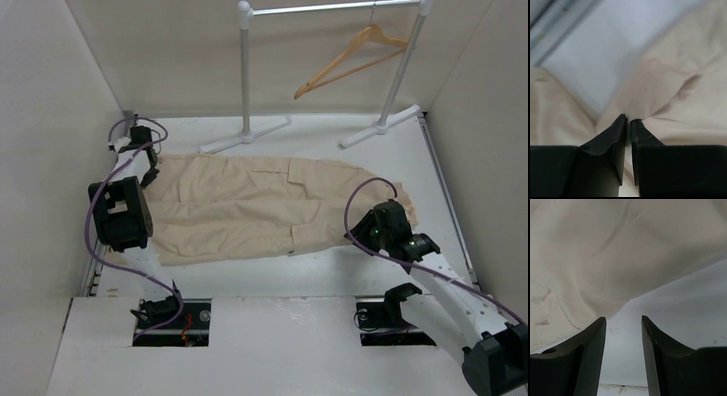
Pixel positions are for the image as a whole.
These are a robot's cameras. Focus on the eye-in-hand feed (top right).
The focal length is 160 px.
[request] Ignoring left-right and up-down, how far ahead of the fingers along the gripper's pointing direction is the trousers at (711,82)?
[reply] 1.5 in.
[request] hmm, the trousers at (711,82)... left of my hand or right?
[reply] Right.
